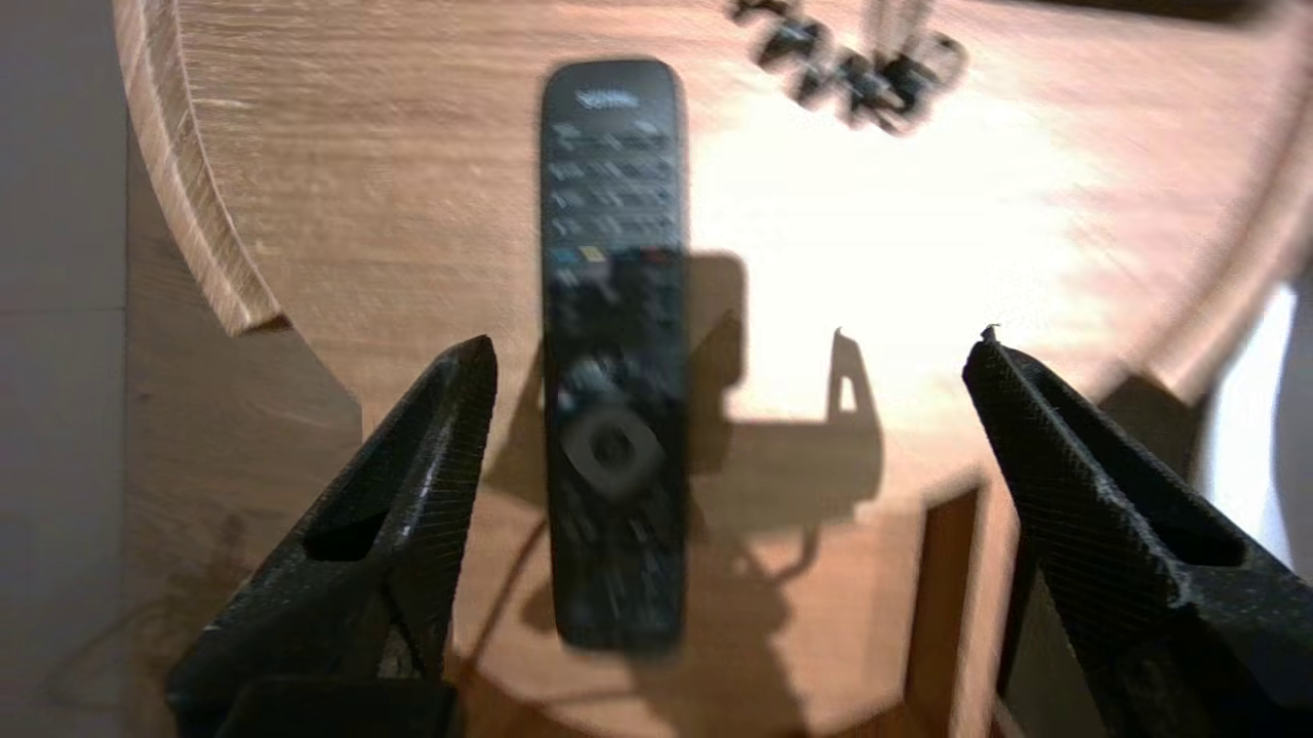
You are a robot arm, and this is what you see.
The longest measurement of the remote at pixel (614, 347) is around 0.193 metres.
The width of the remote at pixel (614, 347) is 0.048 metres.
